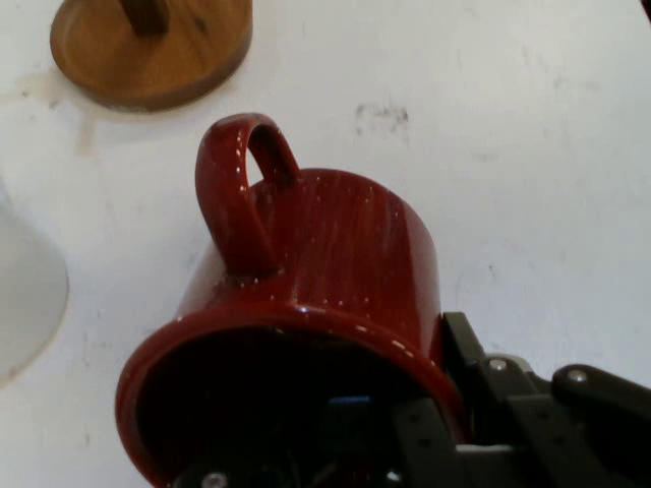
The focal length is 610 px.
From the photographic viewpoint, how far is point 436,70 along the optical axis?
41.3 cm

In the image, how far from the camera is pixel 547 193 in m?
0.360

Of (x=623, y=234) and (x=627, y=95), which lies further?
(x=627, y=95)

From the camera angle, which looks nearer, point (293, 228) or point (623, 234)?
point (293, 228)

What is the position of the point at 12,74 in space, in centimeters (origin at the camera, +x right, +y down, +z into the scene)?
(-23.6, -12.7, 46.8)

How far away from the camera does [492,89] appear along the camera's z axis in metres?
0.399

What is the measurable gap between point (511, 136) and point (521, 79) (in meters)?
0.045

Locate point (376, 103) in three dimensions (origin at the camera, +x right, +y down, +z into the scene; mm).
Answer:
(34, -93, 408)

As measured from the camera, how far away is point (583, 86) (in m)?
0.390

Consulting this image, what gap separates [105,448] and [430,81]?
0.973 ft

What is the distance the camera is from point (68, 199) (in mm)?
406

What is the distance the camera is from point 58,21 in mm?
446

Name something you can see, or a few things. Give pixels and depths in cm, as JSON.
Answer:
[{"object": "red mug", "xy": [305, 305], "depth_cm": 12.6}]

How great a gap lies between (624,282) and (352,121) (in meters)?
0.188

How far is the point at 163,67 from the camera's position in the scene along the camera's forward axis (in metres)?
0.424

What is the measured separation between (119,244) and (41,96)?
0.151 meters

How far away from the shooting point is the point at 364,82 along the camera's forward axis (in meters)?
0.417

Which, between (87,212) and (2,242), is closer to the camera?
(2,242)
